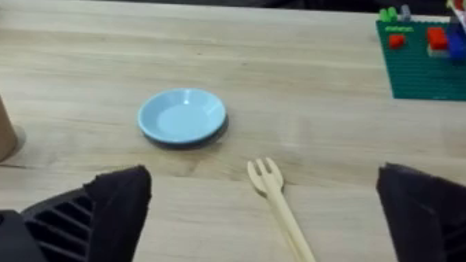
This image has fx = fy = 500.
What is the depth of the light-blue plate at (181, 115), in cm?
44.5
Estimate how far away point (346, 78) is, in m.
0.520
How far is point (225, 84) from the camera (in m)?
0.509
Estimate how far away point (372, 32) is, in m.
0.596
